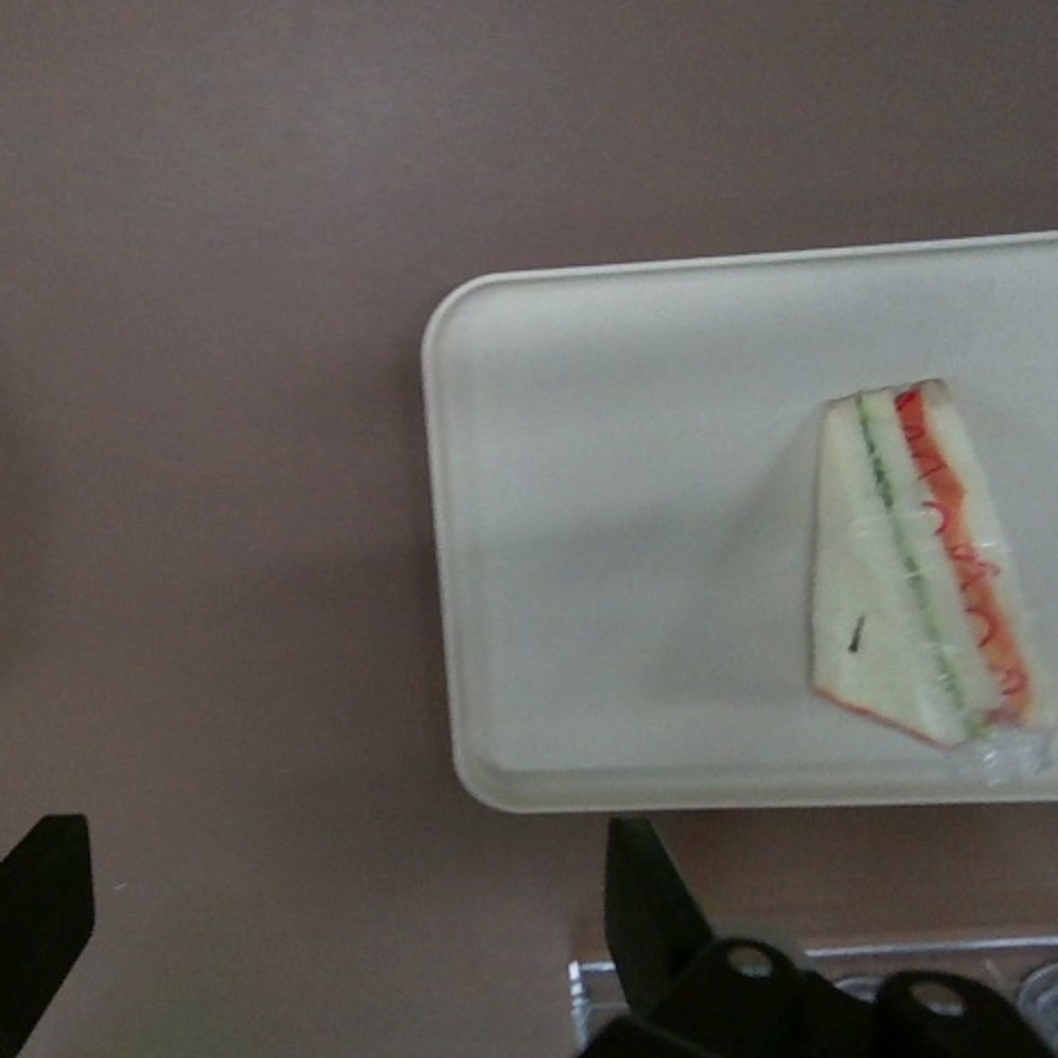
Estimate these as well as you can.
**In a top-bottom mirrored copy of this photo, which side shows the sandwich located at (928, 562), right or left?
Options: left | right**
right

**If the photo were rotated a quarter turn clockwise, would the sandwich located at (928, 562) end up nearer the bottom or top?
Options: bottom | top**
bottom

